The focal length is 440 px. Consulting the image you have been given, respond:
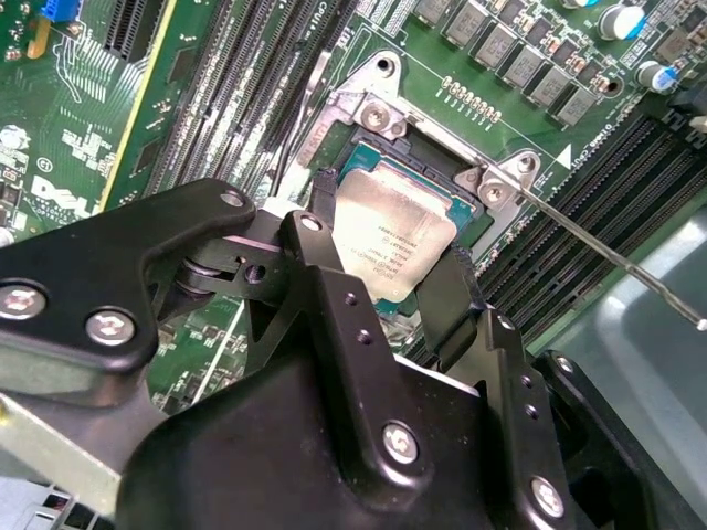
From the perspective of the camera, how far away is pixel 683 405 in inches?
5.13

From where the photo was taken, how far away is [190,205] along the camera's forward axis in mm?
95

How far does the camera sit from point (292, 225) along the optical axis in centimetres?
10.6

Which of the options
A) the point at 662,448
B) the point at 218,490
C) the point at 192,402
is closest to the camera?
the point at 218,490

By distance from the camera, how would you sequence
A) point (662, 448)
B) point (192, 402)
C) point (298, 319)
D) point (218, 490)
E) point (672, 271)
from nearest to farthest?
point (218, 490) → point (298, 319) → point (662, 448) → point (672, 271) → point (192, 402)

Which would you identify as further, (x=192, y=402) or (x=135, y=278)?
(x=192, y=402)

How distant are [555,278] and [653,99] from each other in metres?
0.066

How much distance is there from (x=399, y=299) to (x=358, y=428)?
0.334ft

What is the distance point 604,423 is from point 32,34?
6.84 inches

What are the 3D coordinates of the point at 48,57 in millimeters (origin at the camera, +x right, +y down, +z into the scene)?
(-92, -62, 132)

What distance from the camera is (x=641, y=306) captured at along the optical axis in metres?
0.160

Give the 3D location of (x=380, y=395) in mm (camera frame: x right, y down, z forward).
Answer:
(4, 21, 68)

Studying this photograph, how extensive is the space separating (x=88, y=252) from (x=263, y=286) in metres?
0.043

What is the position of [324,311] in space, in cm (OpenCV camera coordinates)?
(-0.5, 0.9, 7.9)

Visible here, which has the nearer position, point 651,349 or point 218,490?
point 218,490

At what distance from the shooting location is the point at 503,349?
0.335ft

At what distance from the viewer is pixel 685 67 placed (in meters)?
0.128

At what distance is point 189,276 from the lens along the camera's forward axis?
0.326 ft

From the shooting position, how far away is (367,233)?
0.149 metres

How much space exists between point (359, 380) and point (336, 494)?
0.65 inches

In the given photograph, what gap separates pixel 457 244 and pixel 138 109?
0.352ft

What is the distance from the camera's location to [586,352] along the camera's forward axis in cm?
16.8

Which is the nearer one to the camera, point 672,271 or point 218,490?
point 218,490
